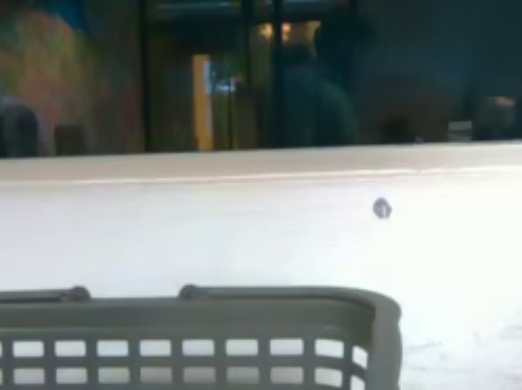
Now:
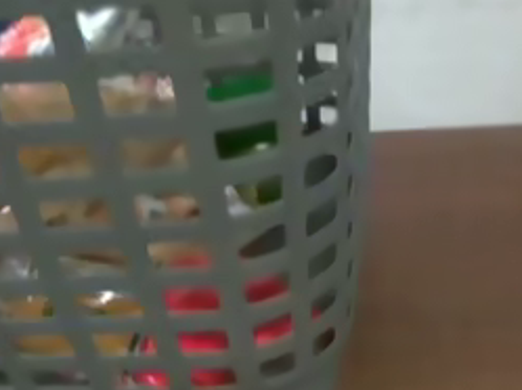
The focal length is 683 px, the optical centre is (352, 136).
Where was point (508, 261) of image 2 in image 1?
out of view
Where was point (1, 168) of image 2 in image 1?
out of view
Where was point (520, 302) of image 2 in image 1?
out of view
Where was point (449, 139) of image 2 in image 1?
out of view
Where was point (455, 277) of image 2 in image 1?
out of view
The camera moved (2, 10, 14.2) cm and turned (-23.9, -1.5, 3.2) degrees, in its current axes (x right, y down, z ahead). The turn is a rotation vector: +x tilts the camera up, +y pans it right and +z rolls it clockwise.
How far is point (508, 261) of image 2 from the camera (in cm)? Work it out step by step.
Match in image 1: out of view, so can't triangulate
Depth by eye ~ 43.5 cm
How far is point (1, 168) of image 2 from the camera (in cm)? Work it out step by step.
Match in image 1: out of view, so can't triangulate
Depth by eye ~ 24.6 cm
